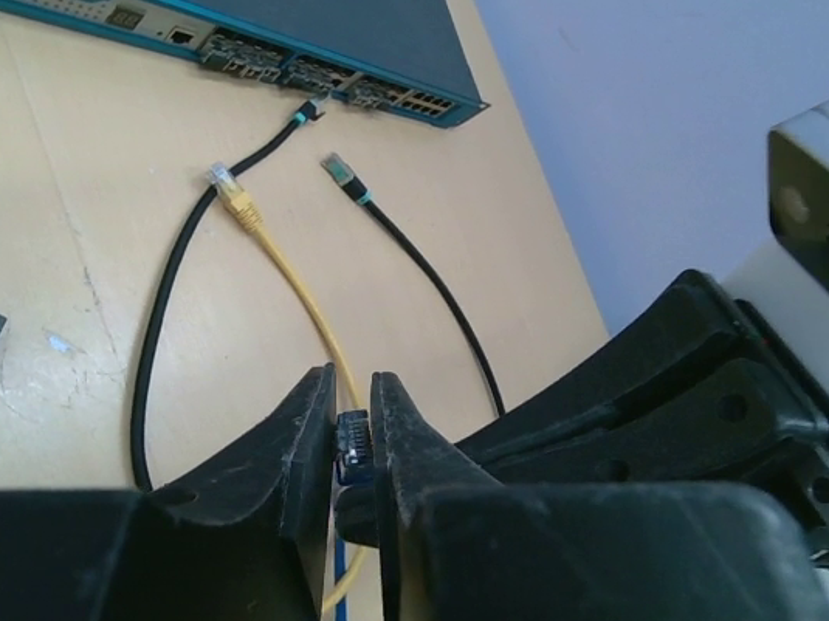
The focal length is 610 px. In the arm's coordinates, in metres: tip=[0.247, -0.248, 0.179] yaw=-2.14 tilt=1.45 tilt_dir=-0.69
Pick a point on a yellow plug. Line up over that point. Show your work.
Yellow plug: at (237, 206)
Spot straight below the gripper: (82, 494)
Offset right in the image ~ 0.046 m
Offset up in the image ~ 0.172 m
Image right, in the arm's axes = (cos(yaw), sin(yaw)) = (cos(-2.14), sin(-2.14)) = (-0.539, -0.842)
Image up, in the arm's axes = (-sin(yaw), cos(yaw)) = (0.842, -0.539)
Move = offset right * image right + offset up * image up = 0.046 * (-0.539, -0.842) + 0.172 * (0.842, -0.539) = (0.120, -0.131) m
Target = tip + move = (0.247, -0.248) + (0.120, -0.131) = (0.367, -0.379) m
Distance to move = sqrt(0.120**2 + (-0.131)**2) = 0.178 m
Already lined up (within 0.02 m)? 0.178 >= 0.02, so no
